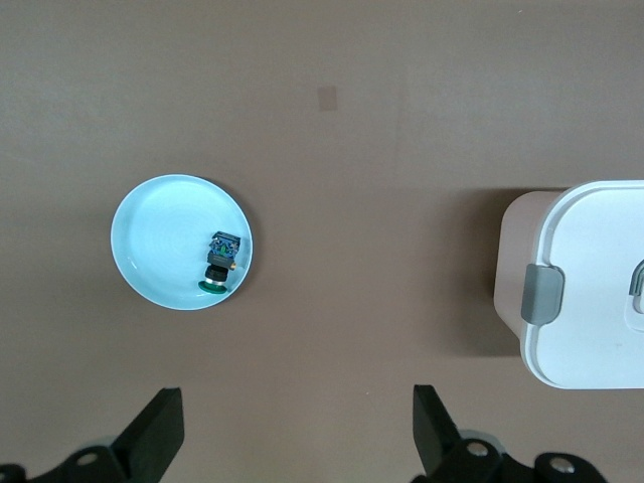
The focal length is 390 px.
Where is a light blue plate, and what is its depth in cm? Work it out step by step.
Location: (166, 221)
Opposite edges: (111, 242), (252, 242)
Size in pixels = 252 - 111 = 141 px
True size ≈ 18.6 cm
Distance = focal length × true size / size in pixels = 390 × 18.6 / 141 = 51.4 cm
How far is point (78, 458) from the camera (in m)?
0.10
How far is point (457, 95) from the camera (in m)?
0.50
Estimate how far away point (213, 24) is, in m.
0.47
